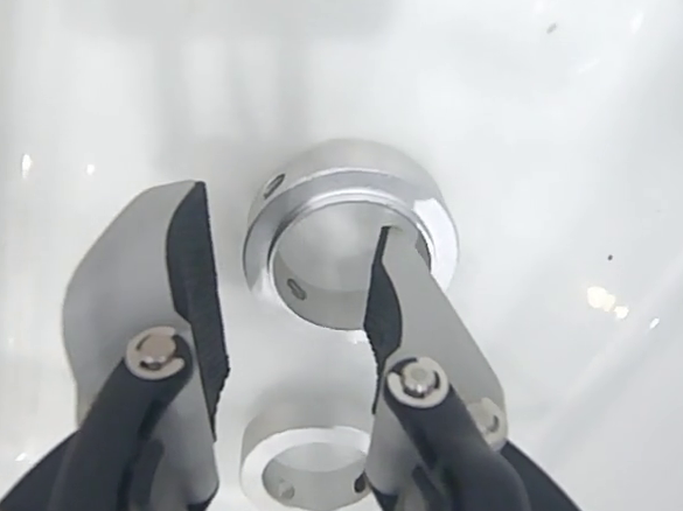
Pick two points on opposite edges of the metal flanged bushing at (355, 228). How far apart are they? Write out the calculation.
Real size ≈ 4.8 cm
Opposite edges: (249, 282), (438, 188)
Apparent size = √((438 - 249)² + (282 - 188)²) = 211 px
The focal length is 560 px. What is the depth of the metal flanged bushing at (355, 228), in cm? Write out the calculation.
Depth = focal length × real size / apparent size = 560 × 4.8 / 211 = 12.7 cm
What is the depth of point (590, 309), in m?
0.150
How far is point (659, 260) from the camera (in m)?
0.142
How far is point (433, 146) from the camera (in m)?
0.126
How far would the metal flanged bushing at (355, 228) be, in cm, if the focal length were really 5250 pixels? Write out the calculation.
Depth = focal length × real size / apparent size = 5250 × 4.8 / 211 = 119.4 cm
